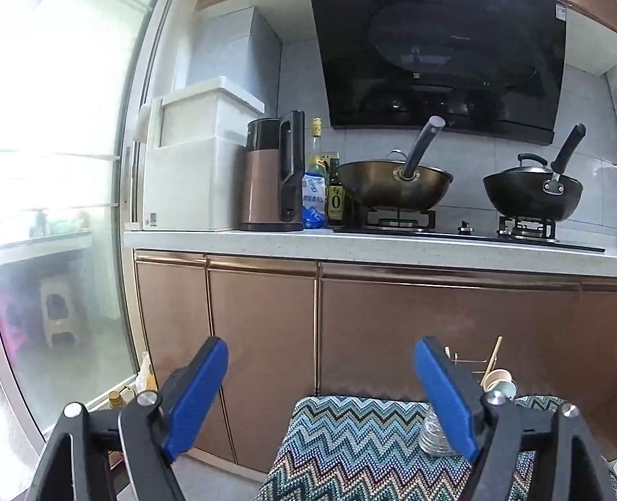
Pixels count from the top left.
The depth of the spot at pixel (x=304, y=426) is 17.7 in.
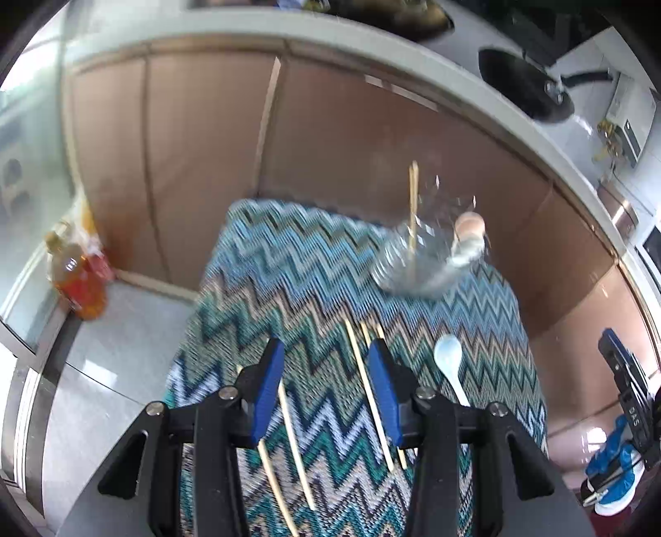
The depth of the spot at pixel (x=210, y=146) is 14.6 in.
